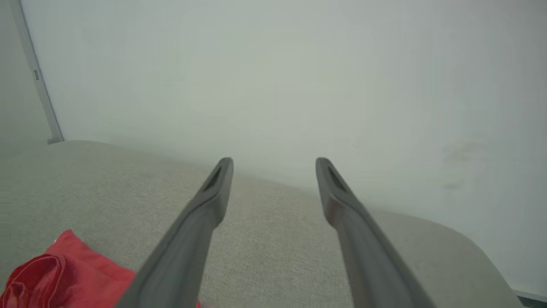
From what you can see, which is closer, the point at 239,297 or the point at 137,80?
the point at 239,297

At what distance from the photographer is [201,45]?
1.894 ft

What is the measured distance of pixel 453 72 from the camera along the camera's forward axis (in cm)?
44.3

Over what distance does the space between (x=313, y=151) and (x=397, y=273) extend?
54.9 cm

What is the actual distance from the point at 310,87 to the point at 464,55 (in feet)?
1.097

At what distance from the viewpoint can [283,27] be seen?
505 mm

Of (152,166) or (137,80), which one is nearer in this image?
(152,166)

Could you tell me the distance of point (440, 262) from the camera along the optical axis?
33.4 centimetres

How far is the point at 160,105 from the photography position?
689 millimetres

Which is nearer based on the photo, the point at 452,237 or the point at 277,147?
the point at 452,237

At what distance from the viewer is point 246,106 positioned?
60.6 centimetres

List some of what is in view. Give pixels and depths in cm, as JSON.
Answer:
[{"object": "garment", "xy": [63, 273], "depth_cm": 21.4}]

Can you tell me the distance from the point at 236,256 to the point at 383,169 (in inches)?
17.90

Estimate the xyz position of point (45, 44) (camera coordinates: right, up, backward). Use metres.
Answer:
(-0.858, 0.404, -0.744)

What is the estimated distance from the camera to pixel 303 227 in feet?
1.201

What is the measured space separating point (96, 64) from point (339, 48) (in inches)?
31.55

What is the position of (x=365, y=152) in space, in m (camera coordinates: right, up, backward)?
(0.253, -0.005, -0.562)

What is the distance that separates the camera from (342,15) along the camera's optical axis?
1.519ft
